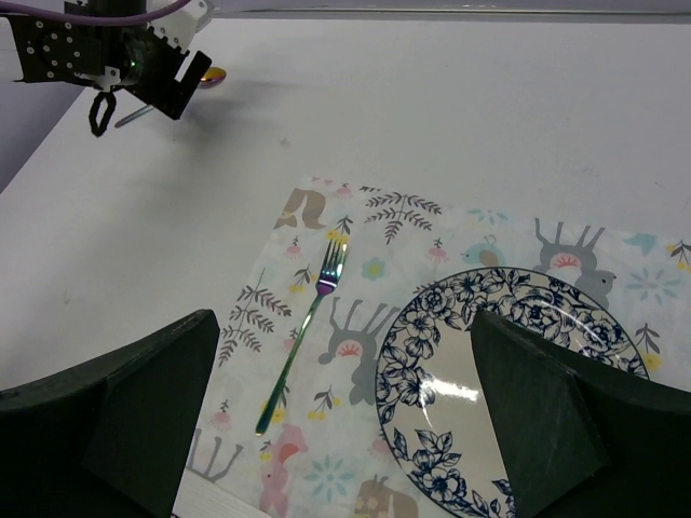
> Does the end effector need a leftward or rightward shift to align with the plate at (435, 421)? Tell me briefly.
Should be right.
> Camera distance of the plate? Tell me briefly.
Around 0.364 metres.
> whats the distance to the fork from the gripper fingers
Tell me briefly.
My estimate: 0.323 metres.
